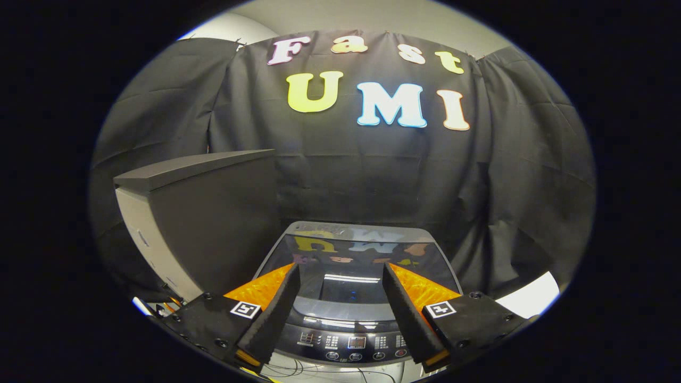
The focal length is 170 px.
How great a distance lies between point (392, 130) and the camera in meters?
0.737

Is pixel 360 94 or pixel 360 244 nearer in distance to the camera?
pixel 360 244

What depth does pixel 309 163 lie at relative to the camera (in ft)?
2.712

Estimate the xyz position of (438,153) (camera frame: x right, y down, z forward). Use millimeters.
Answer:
(463, -236, 737)

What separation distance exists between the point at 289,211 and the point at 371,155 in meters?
0.539

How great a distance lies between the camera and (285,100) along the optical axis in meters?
0.739

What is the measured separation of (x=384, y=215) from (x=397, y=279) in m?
0.769

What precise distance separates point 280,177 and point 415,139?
0.714m

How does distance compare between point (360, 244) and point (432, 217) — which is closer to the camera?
point (360, 244)

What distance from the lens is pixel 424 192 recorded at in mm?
805

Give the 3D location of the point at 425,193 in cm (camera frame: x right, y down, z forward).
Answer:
(40.7, -0.6, 80.6)

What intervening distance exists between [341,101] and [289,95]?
287mm

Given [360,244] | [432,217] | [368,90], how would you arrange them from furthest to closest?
1. [432,217]
2. [368,90]
3. [360,244]

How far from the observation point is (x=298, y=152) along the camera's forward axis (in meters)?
0.816

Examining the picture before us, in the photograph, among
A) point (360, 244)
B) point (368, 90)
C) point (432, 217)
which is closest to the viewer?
point (360, 244)

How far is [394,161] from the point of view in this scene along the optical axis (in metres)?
0.779

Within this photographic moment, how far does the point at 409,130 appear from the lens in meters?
0.724

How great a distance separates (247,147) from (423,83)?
1022 mm

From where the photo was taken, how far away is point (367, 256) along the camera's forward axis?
348 mm

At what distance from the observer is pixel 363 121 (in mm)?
750

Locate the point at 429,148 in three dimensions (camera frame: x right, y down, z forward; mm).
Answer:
(412, -262, 736)

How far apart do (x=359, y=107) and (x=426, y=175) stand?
0.508 m

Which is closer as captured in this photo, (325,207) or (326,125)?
(326,125)
